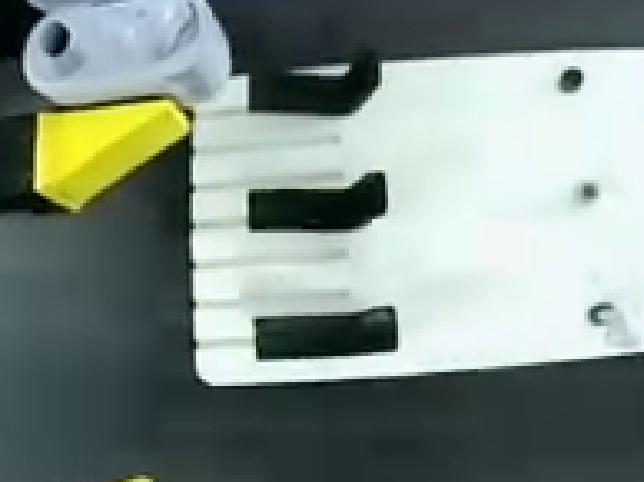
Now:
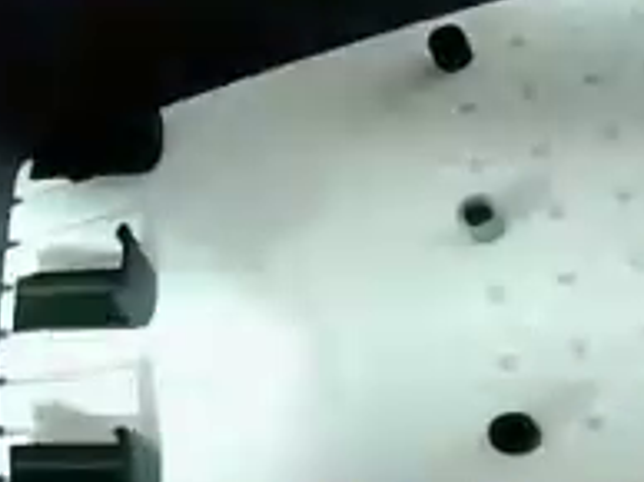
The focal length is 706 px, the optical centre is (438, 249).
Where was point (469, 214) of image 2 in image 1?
[585, 191]
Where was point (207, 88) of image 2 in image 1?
[383, 57]
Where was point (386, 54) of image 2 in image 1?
[529, 72]
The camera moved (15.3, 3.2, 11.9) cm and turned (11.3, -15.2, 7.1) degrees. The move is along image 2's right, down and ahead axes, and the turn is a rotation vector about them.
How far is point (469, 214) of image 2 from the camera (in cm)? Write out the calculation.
Match in image 1: (585, 191)
Lens distortion: small
Corrected for the turn = (585, 191) rotated by (-11.3, 15.2, -7.1) degrees = (797, 300)
Disparity in x = 797 - 469 = 328 px
Pixels from centre = 797 - 438 = 359 px
Depth = (focal length * move right - pixels from centre * move ahead) / disparity = (706 * 15.3 - 359 * 11.9) / 328 = (10801.8 - 4272.1) / 328 = 6529.7 / 328 = 19.9 cm
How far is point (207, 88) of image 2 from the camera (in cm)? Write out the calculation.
Match in image 1: (383, 57)
Lens distortion: too large to triangulate
Estimated depth: about 26.1 cm
